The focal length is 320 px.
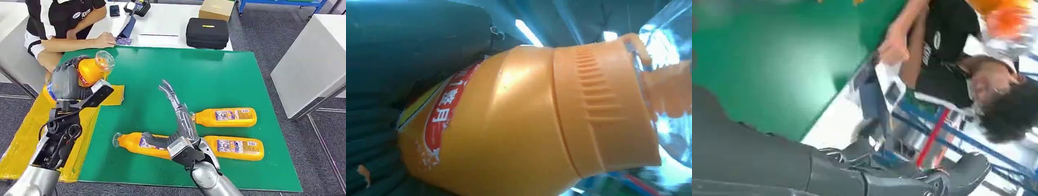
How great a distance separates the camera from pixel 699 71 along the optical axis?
450mm

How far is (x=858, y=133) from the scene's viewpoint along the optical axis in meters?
1.18

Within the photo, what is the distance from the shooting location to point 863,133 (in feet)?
3.90

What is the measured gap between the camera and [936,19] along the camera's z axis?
42.97 inches
